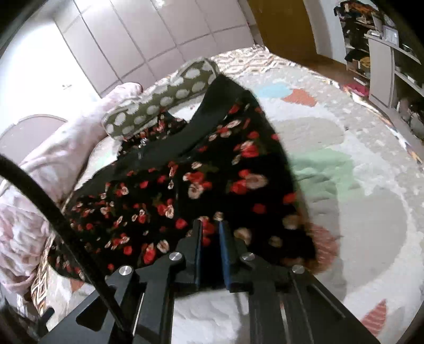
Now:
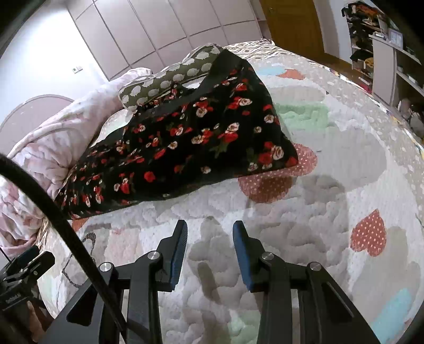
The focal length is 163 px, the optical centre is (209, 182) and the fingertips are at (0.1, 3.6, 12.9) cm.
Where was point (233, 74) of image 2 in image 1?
[234, 114]
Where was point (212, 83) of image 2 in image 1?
[207, 123]
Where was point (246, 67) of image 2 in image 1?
[252, 105]
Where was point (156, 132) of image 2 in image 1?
[141, 204]
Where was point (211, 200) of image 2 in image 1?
[215, 302]
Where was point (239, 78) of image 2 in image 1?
[244, 124]
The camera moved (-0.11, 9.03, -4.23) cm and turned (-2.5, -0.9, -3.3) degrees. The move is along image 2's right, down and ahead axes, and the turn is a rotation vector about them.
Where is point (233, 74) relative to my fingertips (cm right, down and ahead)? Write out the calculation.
In image 1: (234, 114)
Lens distortion: too large to triangulate
Estimated depth ≈ 23.3 cm
Right of the camera ≈ 4.2 cm
Down from the camera ≈ -18.5 cm
From the fingertips = (right, down, depth) - fingertips = (4.2, -18.5, 23.3) - (0.1, 3.6, 12.9) = (4.1, -22.1, 10.4) cm
Between the fingers? no
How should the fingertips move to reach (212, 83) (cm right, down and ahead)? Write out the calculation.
In image 1: (207, 123)
Lens distortion: too large to triangulate
Estimated depth ≈ 26.2 cm
Right of the camera ≈ 0.6 cm
Down from the camera ≈ -18.4 cm
From the fingertips = (right, down, depth) - fingertips = (0.6, -18.4, 26.2) - (0.1, 3.6, 12.9) = (0.5, -22.0, 13.3) cm
Between the fingers? no
